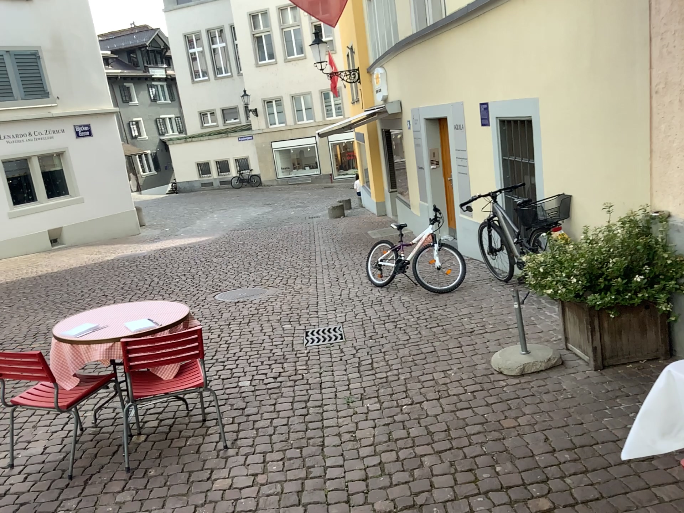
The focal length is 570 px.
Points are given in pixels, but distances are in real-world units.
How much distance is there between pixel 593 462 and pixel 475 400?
91 cm

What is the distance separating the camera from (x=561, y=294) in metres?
3.81

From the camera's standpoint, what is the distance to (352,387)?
402 centimetres

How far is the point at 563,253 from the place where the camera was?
399 cm

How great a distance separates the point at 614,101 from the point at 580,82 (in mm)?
523

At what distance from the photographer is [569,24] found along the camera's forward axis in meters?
4.55

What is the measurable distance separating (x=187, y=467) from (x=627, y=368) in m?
2.73

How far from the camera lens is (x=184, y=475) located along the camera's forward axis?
3029 millimetres

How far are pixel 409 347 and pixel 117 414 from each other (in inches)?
89.2

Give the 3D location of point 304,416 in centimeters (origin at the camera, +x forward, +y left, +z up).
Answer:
(364, 20, -102)

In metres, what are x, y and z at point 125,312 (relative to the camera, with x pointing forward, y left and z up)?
(3.69, 1.36, -0.36)

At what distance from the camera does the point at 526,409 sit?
3.26m

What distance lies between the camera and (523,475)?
262cm

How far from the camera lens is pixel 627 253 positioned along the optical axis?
143 inches

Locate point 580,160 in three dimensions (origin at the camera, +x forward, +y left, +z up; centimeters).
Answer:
(467, -200, 79)

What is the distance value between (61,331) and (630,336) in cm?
352

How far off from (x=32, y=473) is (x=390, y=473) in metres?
2.00

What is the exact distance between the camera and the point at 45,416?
3.99 m
